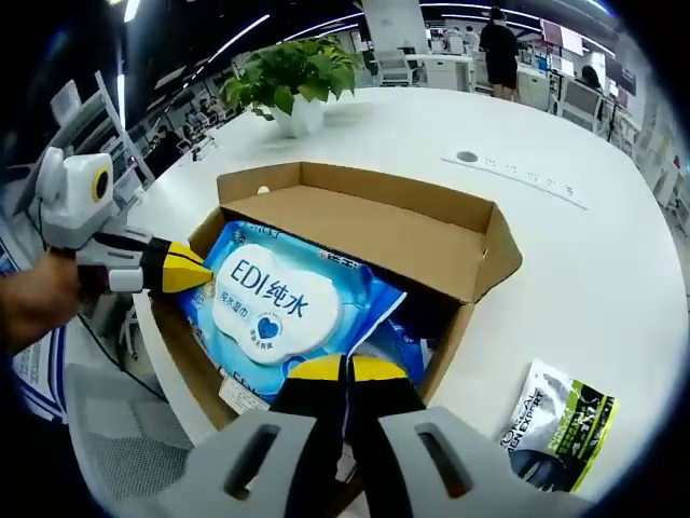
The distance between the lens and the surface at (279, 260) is 0.16m.
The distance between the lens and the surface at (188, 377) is 0.13m.
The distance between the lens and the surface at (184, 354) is 0.16m.
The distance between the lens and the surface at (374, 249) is 0.16m.
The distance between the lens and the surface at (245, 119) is 1.14m.
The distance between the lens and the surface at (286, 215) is 0.22m.
